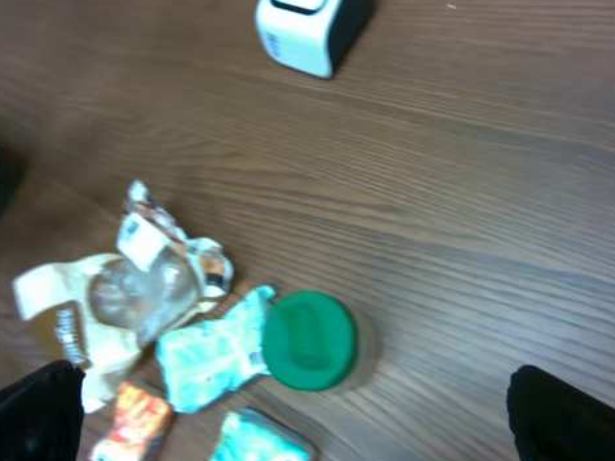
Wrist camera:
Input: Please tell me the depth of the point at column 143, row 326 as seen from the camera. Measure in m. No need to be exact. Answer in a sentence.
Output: The range from the camera to the point at column 143, row 326 is 0.39 meters.
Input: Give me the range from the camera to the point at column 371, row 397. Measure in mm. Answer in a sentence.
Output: Relative to the camera, the point at column 371, row 397 sits at a depth of 337 millimeters.
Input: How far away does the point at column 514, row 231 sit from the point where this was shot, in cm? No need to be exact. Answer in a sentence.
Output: From where the picture was taken, the point at column 514, row 231 is about 34 centimeters away.
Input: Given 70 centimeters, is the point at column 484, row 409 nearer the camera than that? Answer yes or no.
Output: Yes.
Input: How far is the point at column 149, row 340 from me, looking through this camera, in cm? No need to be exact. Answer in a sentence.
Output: The distance between the lens and the point at column 149, row 340 is 39 centimeters.
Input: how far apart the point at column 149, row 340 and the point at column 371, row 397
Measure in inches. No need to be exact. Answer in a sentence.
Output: In the real scene, the point at column 149, row 340 and the point at column 371, row 397 are separated by 8 inches, point to point.
